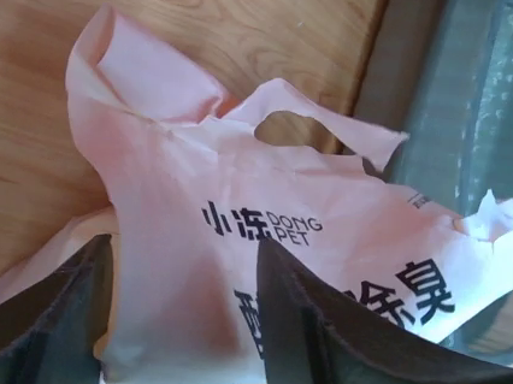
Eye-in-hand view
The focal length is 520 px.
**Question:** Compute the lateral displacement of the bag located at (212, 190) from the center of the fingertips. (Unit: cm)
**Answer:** Right 0.9 cm.

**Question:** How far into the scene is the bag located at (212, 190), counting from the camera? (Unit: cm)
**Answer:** About 17.9 cm.

